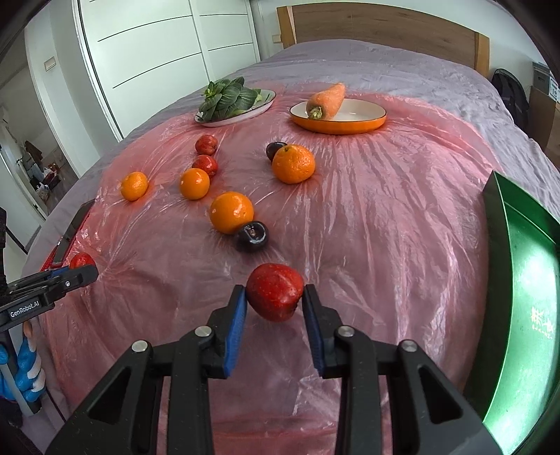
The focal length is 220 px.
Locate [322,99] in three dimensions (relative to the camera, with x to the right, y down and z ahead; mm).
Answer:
(77, -213, 286)

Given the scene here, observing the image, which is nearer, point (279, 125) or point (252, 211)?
point (252, 211)

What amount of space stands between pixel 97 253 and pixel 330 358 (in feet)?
0.938

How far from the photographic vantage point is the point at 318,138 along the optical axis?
281 mm

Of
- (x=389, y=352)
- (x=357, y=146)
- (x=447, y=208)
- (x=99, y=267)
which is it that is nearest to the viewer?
(x=389, y=352)

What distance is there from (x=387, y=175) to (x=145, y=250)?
262mm

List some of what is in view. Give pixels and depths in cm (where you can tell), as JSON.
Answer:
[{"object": "green tray", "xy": [497, 245]}, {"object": "carrot", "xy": [325, 101], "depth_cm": 28.5}, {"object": "dark plum", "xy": [252, 236], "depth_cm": 16.9}]

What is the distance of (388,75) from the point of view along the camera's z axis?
1.759ft

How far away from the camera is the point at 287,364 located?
0.367ft

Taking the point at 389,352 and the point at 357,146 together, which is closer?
the point at 389,352

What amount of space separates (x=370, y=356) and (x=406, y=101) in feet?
1.380

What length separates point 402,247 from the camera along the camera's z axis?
140 mm

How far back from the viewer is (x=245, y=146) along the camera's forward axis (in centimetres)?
29.0

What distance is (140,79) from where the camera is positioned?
2.358ft

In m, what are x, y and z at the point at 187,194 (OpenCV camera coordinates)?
(-0.100, -0.047, 0.234)

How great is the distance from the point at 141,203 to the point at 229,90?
0.936 ft

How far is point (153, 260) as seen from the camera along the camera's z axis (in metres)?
0.185

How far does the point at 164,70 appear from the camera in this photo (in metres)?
0.802
